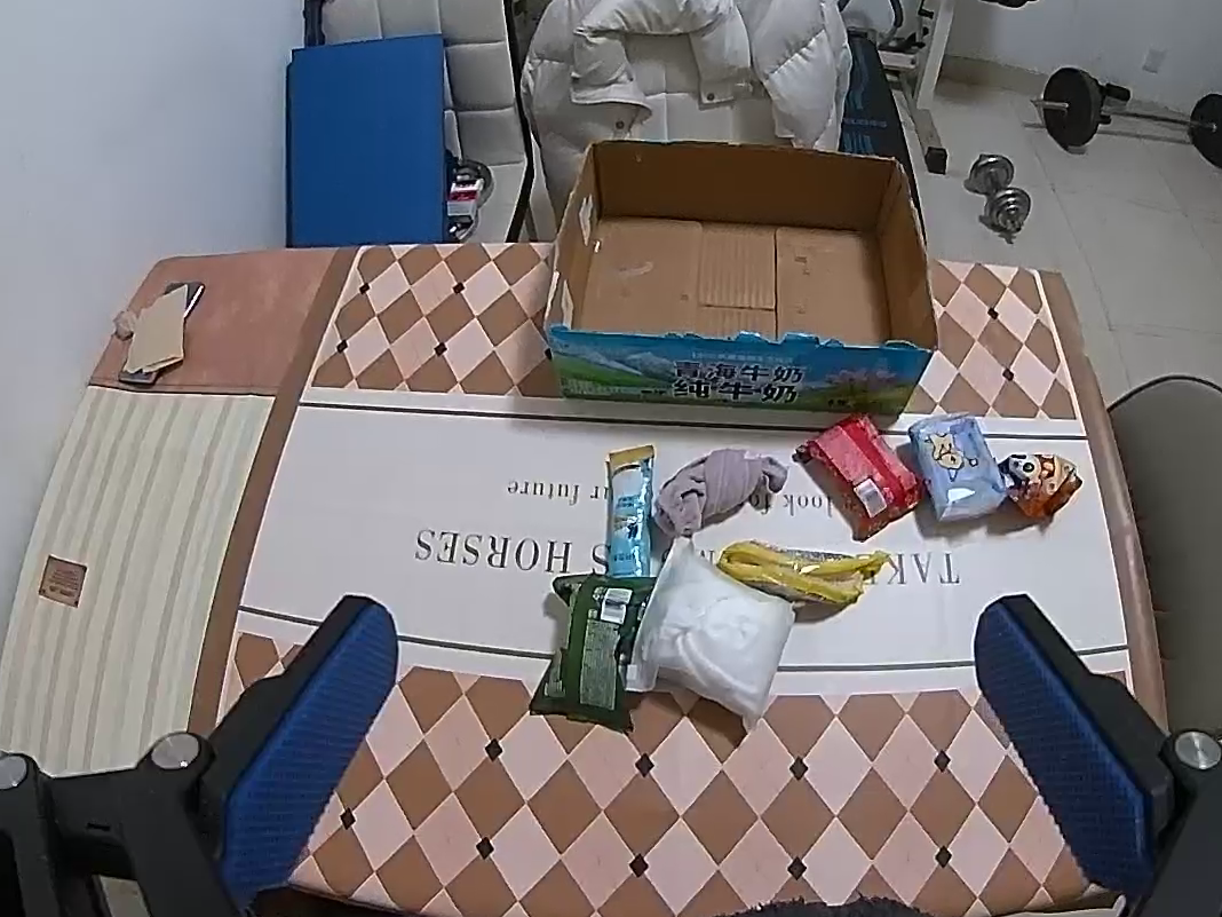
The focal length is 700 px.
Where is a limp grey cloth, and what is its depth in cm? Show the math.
Pixel: (717, 484)
Opposite edges: (653, 511), (781, 462)
Apparent size = √((781 − 653)² + (511 − 462)²) = 137 px
Actual size ≈ 11.8 cm
Depth = focal length × actual size / apparent size = 700 × 11.8 / 137 = 60.3 cm
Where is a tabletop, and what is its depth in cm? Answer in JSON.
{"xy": [677, 807], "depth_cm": 44.1}
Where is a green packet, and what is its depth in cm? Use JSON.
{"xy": [590, 646], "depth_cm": 50.0}
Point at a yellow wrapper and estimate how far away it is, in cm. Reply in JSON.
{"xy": [803, 571], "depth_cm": 52.6}
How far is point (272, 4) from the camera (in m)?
0.882
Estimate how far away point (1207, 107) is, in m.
2.127
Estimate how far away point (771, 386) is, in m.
0.599
